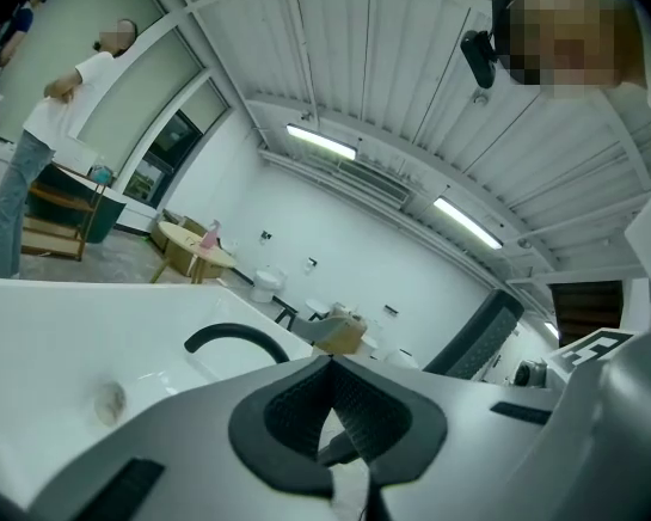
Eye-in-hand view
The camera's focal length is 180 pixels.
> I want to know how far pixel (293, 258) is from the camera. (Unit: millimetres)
3414 millimetres
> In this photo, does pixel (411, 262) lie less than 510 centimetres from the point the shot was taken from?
Yes
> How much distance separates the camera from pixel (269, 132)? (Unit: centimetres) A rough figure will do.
301 centimetres
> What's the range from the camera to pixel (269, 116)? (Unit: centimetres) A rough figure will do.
263 centimetres
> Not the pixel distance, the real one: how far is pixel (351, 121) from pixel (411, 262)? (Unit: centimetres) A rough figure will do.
253 centimetres
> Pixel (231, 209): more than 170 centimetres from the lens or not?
Yes
